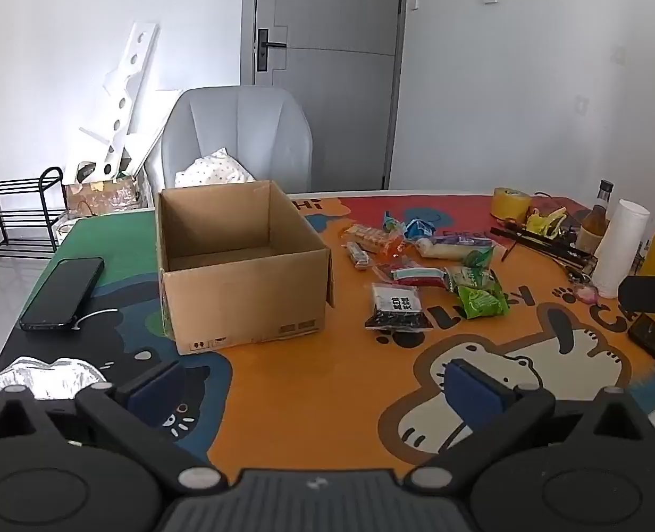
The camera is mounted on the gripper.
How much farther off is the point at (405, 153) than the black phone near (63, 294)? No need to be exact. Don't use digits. One thousand seven hundred millimetres.
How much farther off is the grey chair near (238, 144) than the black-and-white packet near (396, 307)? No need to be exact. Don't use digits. Eight hundred thirteen millimetres.
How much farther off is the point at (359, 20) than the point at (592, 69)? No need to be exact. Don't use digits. One thousand forty-three millimetres.
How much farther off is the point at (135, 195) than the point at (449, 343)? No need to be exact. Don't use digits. One thousand three hundred forty-two millimetres.
